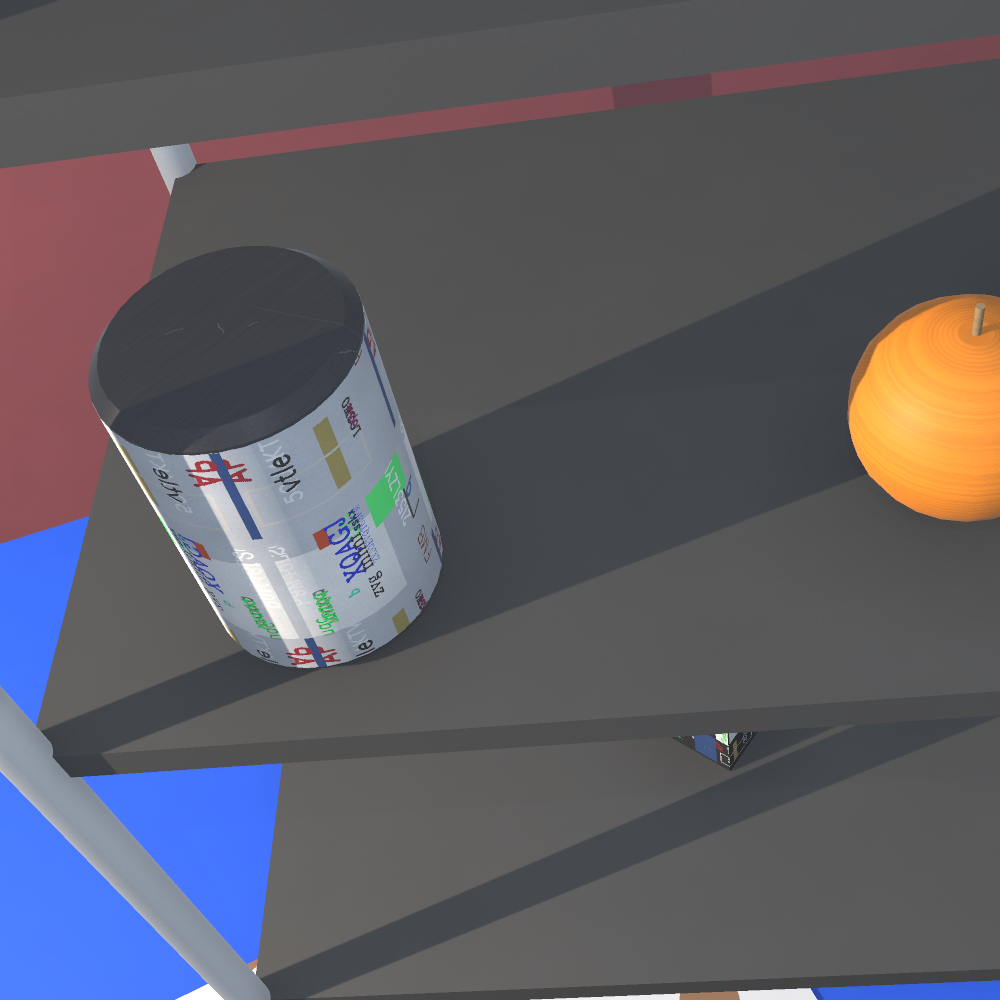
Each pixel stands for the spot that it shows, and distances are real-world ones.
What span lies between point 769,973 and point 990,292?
28.5cm

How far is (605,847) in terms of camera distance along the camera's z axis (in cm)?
60.0

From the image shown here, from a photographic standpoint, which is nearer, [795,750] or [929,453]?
[929,453]

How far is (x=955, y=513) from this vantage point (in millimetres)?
386

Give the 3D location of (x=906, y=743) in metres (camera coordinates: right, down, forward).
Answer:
(0.181, 0.108, 0.606)

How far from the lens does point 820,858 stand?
0.581m

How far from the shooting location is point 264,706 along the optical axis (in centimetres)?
41.0

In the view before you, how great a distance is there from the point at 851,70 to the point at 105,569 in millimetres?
523

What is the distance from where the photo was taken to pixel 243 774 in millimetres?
671

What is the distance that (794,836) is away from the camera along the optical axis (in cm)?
58.9

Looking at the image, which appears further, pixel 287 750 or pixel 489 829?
pixel 489 829

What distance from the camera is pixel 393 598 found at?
1.312 feet

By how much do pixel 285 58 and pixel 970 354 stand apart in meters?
0.222

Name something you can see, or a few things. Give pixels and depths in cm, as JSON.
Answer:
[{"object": "can", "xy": [272, 451], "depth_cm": 33.5}]

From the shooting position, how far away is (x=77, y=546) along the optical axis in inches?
30.80

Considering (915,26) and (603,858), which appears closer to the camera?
(915,26)

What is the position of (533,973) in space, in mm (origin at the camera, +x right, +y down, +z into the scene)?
(14, 198, 571)

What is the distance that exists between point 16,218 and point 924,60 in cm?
50.4
